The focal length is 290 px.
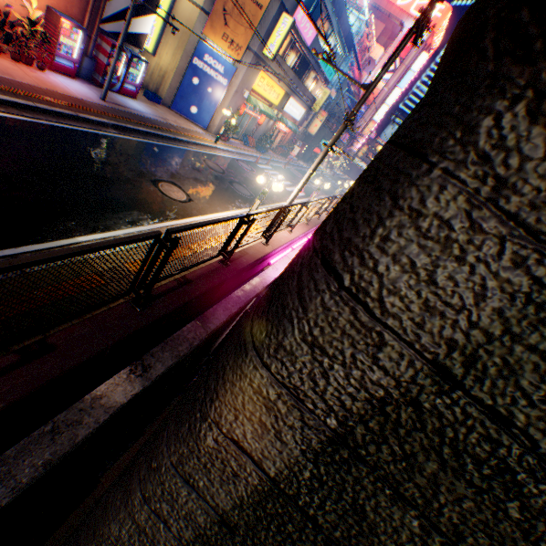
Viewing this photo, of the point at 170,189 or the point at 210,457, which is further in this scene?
the point at 170,189

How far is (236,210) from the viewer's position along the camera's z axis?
13.0 m

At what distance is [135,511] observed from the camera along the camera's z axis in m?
1.61

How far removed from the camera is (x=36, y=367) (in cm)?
293

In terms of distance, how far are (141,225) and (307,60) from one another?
2566cm

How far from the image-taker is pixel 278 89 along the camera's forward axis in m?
24.2

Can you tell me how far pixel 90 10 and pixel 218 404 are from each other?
17.5m

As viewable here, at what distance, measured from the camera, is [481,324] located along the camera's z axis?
2.50 feet

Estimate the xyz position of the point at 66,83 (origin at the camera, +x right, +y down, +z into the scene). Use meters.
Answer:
(-8.69, -7.95, 11.84)

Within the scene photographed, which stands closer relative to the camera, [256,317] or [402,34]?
[256,317]

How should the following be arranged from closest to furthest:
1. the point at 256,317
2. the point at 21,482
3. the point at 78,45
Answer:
the point at 256,317, the point at 21,482, the point at 78,45

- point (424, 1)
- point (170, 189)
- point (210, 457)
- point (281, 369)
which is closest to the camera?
point (281, 369)

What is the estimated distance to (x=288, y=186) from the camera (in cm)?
2387

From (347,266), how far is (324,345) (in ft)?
0.87

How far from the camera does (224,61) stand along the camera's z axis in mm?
18045

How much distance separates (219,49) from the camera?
17.6 m

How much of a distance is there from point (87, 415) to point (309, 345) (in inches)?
153

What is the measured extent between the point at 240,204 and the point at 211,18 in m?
11.9

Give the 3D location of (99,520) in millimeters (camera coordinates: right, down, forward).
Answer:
(-1112, 1586, 1880)

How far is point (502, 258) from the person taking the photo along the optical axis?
707mm

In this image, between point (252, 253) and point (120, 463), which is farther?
point (120, 463)

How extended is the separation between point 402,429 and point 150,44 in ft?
77.5

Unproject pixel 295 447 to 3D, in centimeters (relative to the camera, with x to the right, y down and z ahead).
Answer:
(8, 64, 108)
